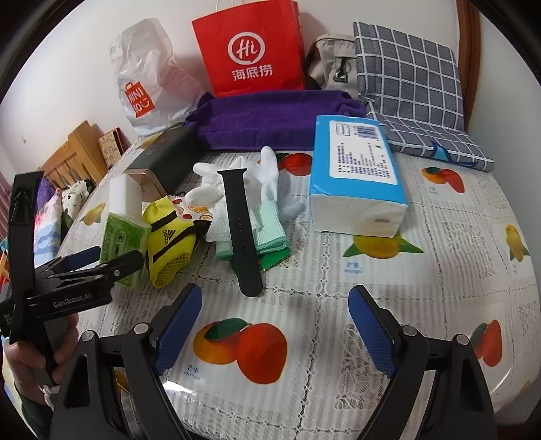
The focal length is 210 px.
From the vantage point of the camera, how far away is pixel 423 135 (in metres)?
0.263

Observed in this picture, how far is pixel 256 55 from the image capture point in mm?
340

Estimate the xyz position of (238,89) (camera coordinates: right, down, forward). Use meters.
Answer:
(-0.089, -0.342, 0.420)

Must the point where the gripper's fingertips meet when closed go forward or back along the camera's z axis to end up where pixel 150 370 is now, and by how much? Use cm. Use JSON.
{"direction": "back", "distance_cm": 8.0}

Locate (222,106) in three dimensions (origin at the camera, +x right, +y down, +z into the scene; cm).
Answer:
(-12.9, -30.4, 43.7)

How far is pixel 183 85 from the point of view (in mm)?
385

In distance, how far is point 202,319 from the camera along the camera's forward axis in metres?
0.173

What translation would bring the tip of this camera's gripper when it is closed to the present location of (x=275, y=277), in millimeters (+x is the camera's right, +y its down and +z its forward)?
(0, 7, 59)

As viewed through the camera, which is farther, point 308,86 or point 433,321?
point 308,86

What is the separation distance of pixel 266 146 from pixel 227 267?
194 millimetres

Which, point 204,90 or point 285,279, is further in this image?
point 204,90

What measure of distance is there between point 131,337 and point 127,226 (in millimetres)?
159

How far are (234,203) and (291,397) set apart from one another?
186mm

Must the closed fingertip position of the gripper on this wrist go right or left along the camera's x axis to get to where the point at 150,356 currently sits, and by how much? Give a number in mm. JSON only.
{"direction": "left", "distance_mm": 48}

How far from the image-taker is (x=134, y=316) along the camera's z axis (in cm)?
17.9

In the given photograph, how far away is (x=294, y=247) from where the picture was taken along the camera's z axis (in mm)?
204

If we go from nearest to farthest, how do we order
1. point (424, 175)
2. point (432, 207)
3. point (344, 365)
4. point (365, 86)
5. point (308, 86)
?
point (344, 365), point (432, 207), point (424, 175), point (365, 86), point (308, 86)

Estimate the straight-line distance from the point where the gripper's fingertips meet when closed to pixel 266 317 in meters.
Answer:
0.055

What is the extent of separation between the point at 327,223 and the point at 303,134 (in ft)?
0.521

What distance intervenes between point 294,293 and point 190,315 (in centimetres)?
10.3

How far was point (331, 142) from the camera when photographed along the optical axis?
0.206 meters

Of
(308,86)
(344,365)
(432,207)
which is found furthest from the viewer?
(308,86)

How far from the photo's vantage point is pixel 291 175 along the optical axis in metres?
0.271

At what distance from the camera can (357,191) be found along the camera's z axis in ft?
0.532

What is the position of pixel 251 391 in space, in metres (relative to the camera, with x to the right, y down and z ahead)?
(-0.019, 0.129, 0.130)

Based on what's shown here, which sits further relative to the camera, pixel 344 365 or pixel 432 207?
pixel 432 207

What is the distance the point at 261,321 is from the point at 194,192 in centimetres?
15.2
